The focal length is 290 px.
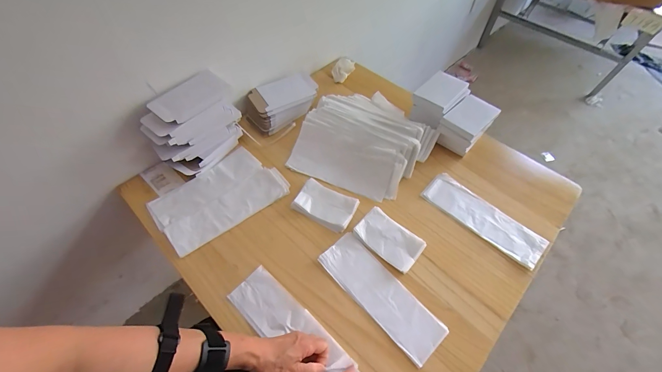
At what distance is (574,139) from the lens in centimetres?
128.9

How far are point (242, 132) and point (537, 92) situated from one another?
1.485 m

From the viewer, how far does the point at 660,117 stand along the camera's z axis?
1.362 metres

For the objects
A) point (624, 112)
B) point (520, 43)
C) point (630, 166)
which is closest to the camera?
point (630, 166)

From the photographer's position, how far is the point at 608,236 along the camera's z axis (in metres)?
1.081

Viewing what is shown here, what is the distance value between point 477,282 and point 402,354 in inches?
7.84

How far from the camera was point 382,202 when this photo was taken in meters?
0.632

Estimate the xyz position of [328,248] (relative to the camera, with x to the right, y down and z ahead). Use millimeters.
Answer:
(-5, 124, 568)

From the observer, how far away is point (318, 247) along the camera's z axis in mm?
573

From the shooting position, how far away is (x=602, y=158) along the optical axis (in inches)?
48.99

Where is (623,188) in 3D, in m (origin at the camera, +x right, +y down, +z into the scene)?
(1.200, 0.009, 1.171)

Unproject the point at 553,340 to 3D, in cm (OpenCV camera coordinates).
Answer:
(69.8, 48.4, 89.3)

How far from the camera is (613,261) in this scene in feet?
3.378

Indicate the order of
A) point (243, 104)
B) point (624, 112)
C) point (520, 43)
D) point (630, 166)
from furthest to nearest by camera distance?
point (520, 43)
point (624, 112)
point (630, 166)
point (243, 104)

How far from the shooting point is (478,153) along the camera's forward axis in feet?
2.331

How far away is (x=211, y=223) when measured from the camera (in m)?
0.599

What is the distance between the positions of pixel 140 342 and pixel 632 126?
78.38 inches

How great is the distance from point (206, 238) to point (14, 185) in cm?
36.8

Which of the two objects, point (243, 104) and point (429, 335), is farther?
point (243, 104)

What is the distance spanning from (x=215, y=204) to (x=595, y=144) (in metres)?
1.601

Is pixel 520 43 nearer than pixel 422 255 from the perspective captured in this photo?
No

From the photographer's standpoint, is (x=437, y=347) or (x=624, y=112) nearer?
(x=437, y=347)

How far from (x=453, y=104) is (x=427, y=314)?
0.463 metres
